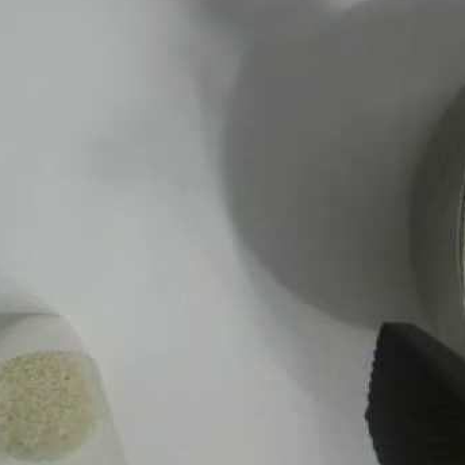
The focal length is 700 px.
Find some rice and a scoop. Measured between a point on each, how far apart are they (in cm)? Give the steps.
Rice: at (33, 402), depth ≈ 30.1 cm
Scoop: at (38, 446), depth ≈ 30.4 cm
Offset across the image ≈ 2.0 cm
Depth offset = 30.4 − 30.1 = 0.3 cm
Total distance = √(offset across the image² + depth offset²) = √(2.0² + 0.3²) = 2.0 cm
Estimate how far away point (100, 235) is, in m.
0.320
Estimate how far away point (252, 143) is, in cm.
33.3
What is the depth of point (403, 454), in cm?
11.0
